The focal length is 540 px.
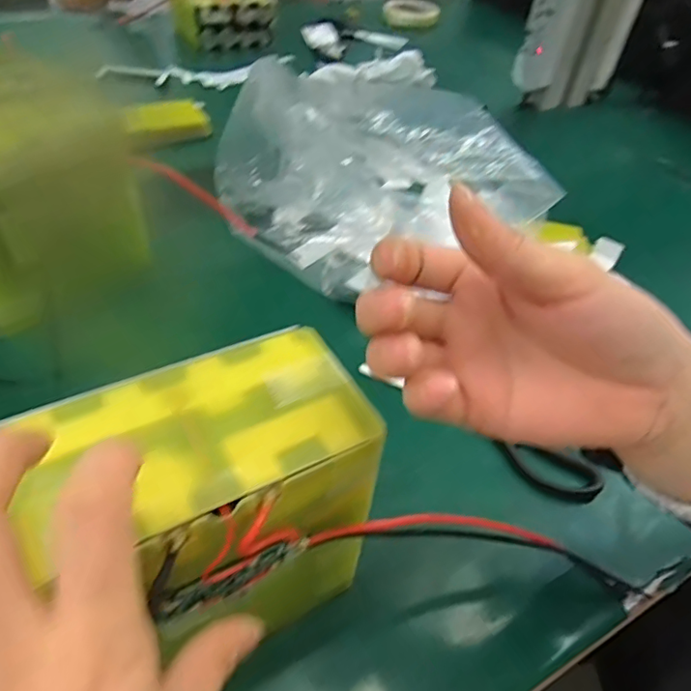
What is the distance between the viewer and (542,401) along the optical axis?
19.6 cm

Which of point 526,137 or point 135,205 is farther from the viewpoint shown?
point 526,137

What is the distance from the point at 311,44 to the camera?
93.7 centimetres

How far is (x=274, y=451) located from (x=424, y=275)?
87mm

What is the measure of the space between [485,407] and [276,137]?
0.406 meters

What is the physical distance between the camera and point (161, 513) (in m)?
0.185

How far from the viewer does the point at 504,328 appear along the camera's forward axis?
0.203m

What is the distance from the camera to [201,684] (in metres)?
0.166

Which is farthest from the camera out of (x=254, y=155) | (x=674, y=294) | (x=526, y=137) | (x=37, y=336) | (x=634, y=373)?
(x=526, y=137)

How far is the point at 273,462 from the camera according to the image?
8.06 inches

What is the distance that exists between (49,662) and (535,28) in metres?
0.883

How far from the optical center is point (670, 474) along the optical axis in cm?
21.0

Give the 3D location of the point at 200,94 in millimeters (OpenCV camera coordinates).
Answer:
(-214, -371, 800)

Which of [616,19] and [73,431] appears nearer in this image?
[73,431]

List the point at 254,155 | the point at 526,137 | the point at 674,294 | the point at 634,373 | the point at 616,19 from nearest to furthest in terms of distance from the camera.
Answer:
the point at 634,373, the point at 254,155, the point at 616,19, the point at 674,294, the point at 526,137

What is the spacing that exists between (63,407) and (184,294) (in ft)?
0.948

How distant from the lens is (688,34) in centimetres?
94.2

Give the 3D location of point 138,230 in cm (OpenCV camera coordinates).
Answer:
(-17.5, -9.7, 46.0)

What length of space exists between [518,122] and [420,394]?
3.061 feet

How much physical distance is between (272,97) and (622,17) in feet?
1.928

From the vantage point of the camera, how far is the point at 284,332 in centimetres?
25.5

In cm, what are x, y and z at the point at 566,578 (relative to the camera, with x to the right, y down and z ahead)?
(12.8, 13.5, 31.7)

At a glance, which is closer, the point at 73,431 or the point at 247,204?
the point at 73,431
